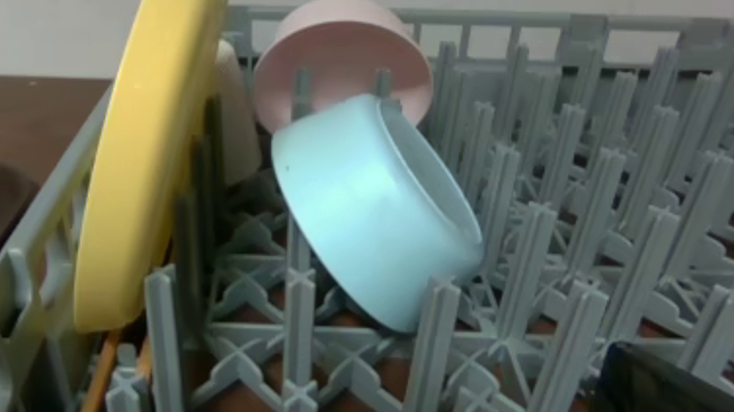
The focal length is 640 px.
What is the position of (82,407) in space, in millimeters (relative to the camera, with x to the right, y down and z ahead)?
(-123, 88, 264)

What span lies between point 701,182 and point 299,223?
8.96 inches

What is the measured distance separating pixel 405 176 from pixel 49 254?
0.16 meters

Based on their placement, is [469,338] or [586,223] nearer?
[469,338]

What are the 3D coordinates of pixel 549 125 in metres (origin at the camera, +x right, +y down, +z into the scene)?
(0.144, -0.065, 0.536)

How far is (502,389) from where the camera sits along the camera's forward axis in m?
0.32

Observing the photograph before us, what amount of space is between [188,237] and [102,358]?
0.07 metres

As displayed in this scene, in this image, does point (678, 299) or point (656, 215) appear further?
point (678, 299)

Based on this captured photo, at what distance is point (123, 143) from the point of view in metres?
0.20

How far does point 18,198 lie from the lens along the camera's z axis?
40.5 cm

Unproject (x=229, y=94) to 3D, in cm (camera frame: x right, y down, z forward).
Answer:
(-8.7, -7.0, 39.0)

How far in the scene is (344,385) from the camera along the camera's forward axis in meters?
0.30

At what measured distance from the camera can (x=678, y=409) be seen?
8.5 cm

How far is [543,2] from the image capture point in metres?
0.58

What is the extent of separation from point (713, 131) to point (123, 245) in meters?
0.48

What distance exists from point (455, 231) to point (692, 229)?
0.561 ft

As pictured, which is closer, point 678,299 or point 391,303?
point 391,303

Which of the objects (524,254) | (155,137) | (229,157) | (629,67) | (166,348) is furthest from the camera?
(629,67)

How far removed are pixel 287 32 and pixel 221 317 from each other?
0.565 ft

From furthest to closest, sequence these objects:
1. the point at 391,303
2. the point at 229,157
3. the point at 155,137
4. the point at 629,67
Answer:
1. the point at 629,67
2. the point at 229,157
3. the point at 391,303
4. the point at 155,137

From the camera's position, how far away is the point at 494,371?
32.4 centimetres

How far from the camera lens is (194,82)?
223mm

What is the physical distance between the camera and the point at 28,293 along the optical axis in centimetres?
22.7
